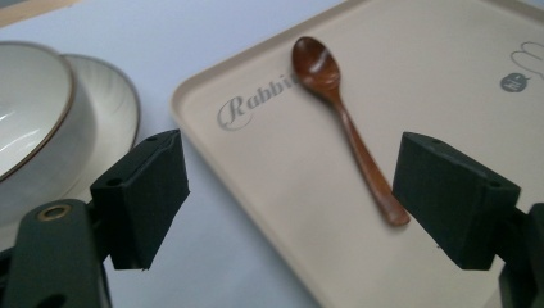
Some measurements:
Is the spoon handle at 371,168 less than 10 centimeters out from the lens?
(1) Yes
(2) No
(2) No

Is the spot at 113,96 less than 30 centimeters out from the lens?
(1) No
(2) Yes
(2) Yes

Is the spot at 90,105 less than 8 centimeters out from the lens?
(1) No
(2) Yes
(1) No

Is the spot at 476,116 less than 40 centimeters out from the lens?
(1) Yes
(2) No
(1) Yes

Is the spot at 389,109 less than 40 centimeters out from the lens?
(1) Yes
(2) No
(1) Yes

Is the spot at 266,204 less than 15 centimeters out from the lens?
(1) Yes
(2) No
(2) No

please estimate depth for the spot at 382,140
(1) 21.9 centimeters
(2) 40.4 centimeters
(1) 21.9 centimeters

